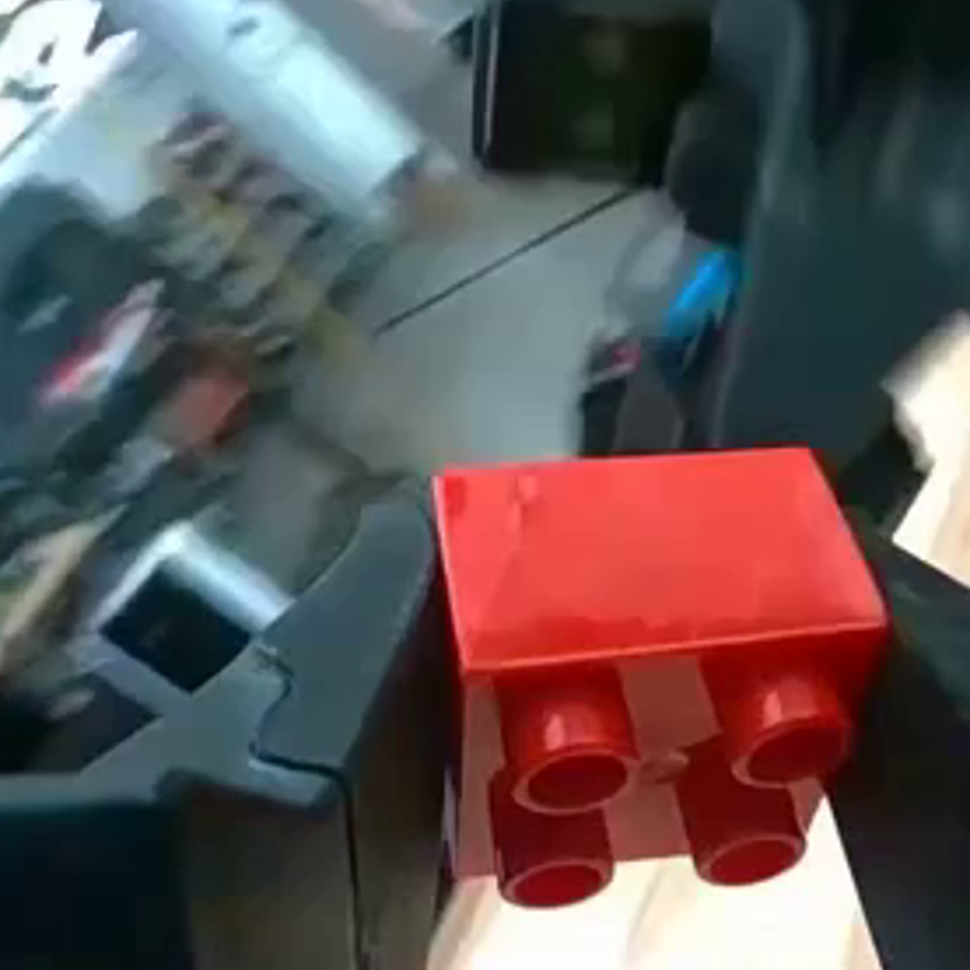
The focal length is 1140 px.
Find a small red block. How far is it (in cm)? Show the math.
Position in the image: (656, 579)
Opposite edges: (459, 688), (872, 666)
Size in the image = √((872 - 459)² + (688 - 666)²) = 414 px
True size ≈ 3.1 cm
Depth = focal length × true size / size in the image = 1140 × 3.1 / 414 = 8.5 cm
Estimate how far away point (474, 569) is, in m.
0.084
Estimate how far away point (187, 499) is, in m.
3.593
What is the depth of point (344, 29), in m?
4.945
